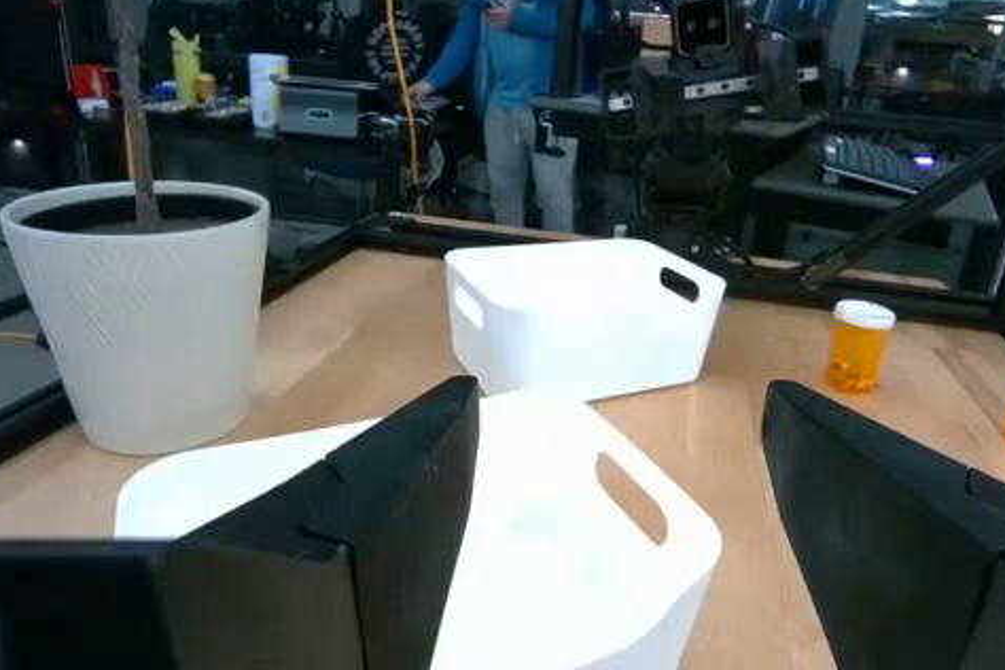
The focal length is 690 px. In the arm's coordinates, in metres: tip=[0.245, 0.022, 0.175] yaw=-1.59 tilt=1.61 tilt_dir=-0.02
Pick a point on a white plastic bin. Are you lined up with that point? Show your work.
White plastic bin: at (569, 321)
Where the gripper would land if lowered vertically: below the picture
Error right in the picture: about 0.005 m
Error up in the picture: about 0.330 m
Picture right, in the arm's axes = (cos(yaw), sin(yaw)) = (cos(-1.59), sin(-1.59)) = (-0.019, -1.000)
Picture up, in the arm's axes = (-sin(yaw), cos(yaw)) = (1.000, -0.019)
Move = error right * picture right + error up * picture up = 0.005 * (-0.019, -1.000) + 0.330 * (1.000, -0.019) = (0.330, -0.011) m
Target = tip + move = (0.245, 0.022) + (0.330, -0.011) = (0.575, 0.011) m
Distance to move = sqrt(0.330^2 + (-0.011)^2) = 0.330 m
Lined up (within 0.02 m)? 0.330 >= 0.02, so no
